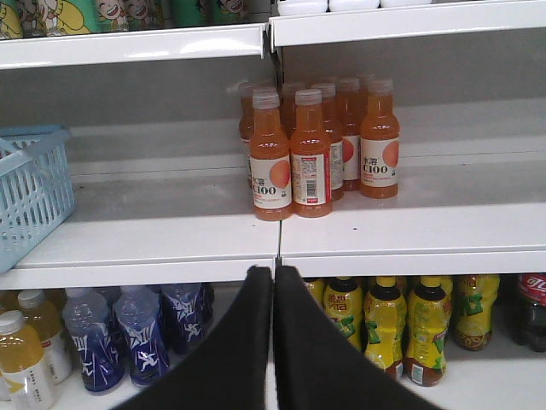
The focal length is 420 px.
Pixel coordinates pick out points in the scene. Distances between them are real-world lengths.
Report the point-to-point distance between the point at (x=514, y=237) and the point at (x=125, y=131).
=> about 722 millimetres
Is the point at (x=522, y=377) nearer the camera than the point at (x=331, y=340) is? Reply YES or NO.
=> NO
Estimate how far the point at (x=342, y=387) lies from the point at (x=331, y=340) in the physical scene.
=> about 16 millimetres
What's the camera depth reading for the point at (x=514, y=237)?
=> about 573 millimetres
